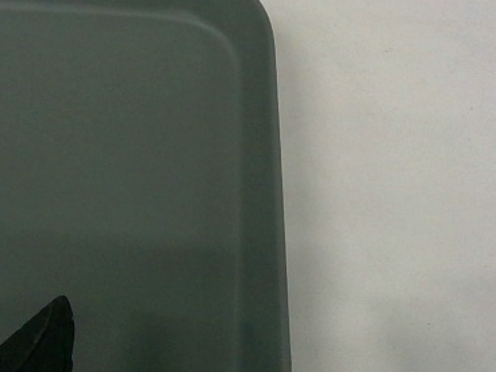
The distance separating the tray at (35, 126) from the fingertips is 96 mm.
